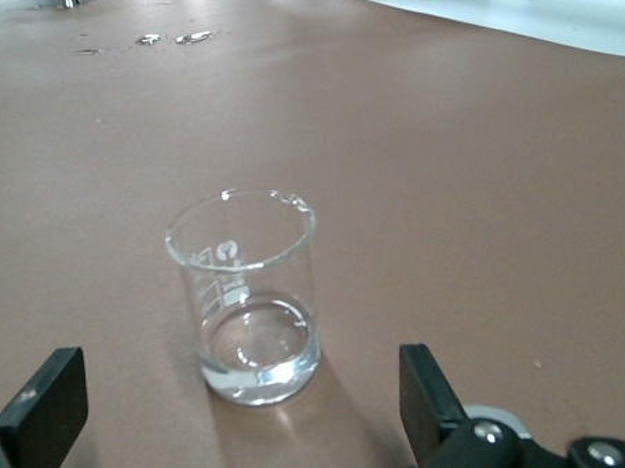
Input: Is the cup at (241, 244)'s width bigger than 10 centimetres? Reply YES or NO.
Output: NO
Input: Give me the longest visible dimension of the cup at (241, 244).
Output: 7.8 centimetres
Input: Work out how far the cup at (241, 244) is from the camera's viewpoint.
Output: 20.8 centimetres
